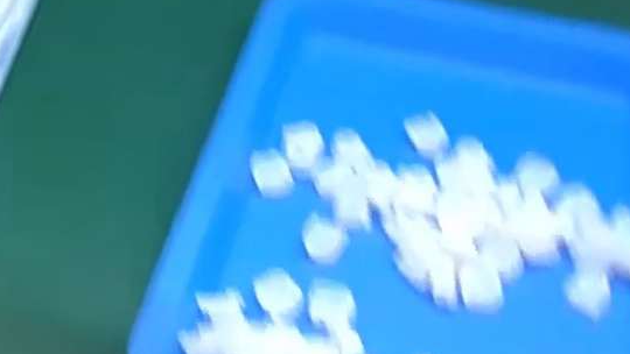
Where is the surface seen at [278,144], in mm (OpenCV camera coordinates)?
(-18, -15, 435)

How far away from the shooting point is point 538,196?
16.70 inches

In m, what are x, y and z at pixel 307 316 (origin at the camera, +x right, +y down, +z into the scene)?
(-0.003, 0.058, 0.372)

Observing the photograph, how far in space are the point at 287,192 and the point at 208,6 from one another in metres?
0.235

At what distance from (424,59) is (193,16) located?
0.632ft

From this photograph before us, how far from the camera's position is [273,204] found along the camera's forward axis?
415mm

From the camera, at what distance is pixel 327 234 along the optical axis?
0.407 meters

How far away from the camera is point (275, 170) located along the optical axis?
0.426 metres

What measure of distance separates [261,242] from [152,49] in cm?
23.8

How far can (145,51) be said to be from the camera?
0.586 metres

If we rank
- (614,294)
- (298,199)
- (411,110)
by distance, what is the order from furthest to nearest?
(411,110)
(298,199)
(614,294)

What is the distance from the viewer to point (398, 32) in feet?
1.600

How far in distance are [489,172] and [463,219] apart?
1.32 inches

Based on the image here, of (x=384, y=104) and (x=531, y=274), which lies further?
(x=384, y=104)

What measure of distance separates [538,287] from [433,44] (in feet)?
0.511

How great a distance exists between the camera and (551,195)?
424mm

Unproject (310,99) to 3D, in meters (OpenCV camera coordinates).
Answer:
(-0.002, -0.039, 0.454)

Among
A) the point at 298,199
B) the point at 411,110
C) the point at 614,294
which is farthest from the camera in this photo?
the point at 411,110

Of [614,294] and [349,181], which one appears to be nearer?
[614,294]

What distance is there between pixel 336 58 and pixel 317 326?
0.522 ft

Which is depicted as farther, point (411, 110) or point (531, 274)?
point (411, 110)

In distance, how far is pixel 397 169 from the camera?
1.422 ft

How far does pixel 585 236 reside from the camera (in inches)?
15.88
